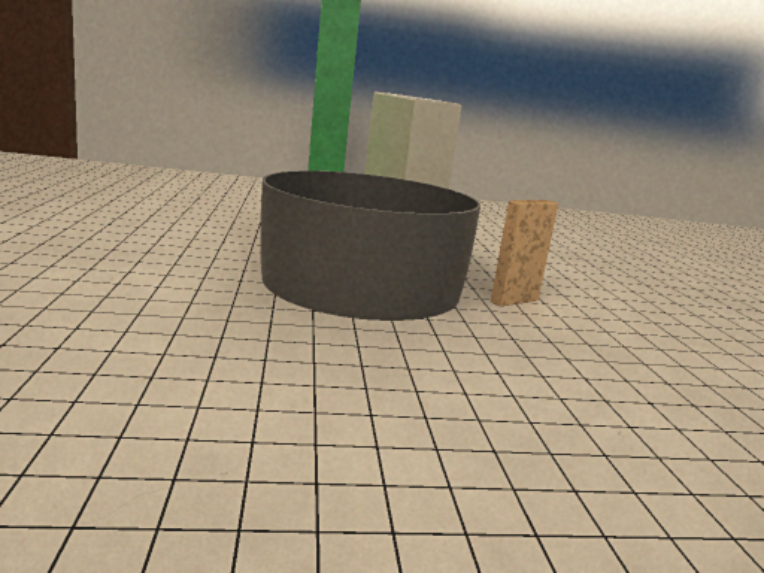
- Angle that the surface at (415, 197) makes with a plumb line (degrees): 0
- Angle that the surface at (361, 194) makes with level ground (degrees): 89
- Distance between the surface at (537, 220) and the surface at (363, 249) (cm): 11
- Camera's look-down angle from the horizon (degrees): 18
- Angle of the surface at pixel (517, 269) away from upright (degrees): 0
